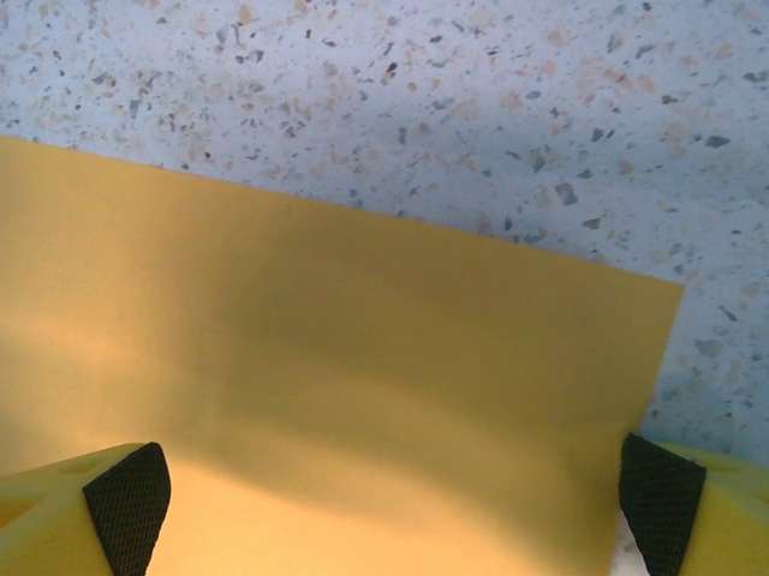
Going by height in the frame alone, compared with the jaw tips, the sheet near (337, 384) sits higher.
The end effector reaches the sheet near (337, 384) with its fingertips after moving 1.2 cm left, 0.7 cm up and 1.7 cm forward.
